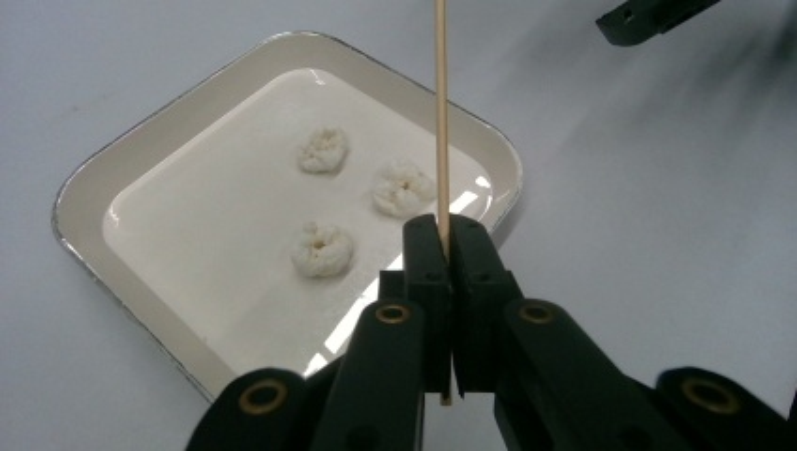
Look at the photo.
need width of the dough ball 2.2 cm.
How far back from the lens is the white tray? 17.8 cm.
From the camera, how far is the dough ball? 15.7 cm.
